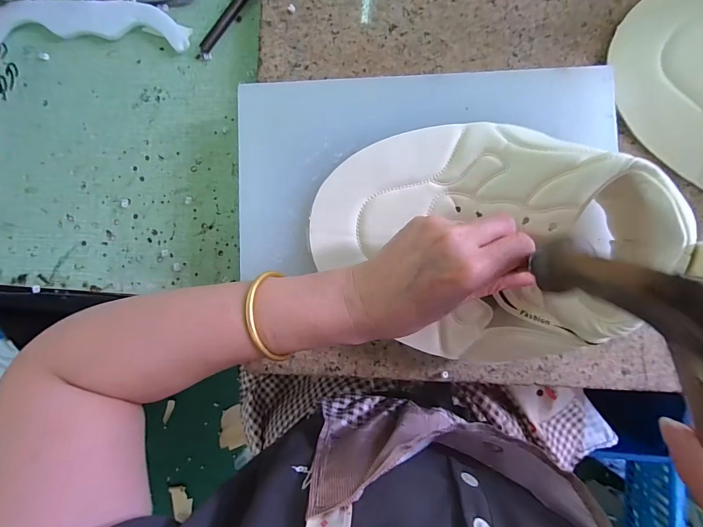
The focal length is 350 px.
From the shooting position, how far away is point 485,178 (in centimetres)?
25.9

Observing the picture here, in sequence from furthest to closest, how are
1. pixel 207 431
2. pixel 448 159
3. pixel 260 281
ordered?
pixel 207 431, pixel 448 159, pixel 260 281

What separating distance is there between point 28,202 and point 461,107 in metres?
0.398

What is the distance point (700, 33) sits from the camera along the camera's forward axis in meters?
0.277

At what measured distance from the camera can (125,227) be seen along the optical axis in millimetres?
326

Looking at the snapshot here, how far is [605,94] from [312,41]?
0.242m

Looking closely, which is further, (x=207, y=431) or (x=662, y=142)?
(x=207, y=431)

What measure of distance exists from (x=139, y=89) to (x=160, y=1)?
84 mm

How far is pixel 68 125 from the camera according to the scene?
0.326 m

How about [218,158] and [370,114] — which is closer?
[370,114]

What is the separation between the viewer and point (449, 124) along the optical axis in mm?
276

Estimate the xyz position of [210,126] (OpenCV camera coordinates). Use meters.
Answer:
(-0.134, -0.130, 0.329)

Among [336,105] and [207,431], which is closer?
[336,105]

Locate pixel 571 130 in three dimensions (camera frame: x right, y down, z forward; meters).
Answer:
(0.171, -0.104, 0.278)

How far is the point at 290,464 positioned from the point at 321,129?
24.2 cm

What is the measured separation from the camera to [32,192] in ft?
1.064

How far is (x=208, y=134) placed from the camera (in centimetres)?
33.0

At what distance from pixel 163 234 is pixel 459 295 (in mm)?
273

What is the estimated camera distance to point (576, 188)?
23.0cm

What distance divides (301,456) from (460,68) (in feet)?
1.084

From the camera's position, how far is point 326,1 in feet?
1.012

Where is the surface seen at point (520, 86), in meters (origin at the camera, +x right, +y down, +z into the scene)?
(0.133, -0.139, 0.279)

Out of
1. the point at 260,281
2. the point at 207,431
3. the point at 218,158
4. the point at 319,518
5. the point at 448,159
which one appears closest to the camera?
the point at 319,518
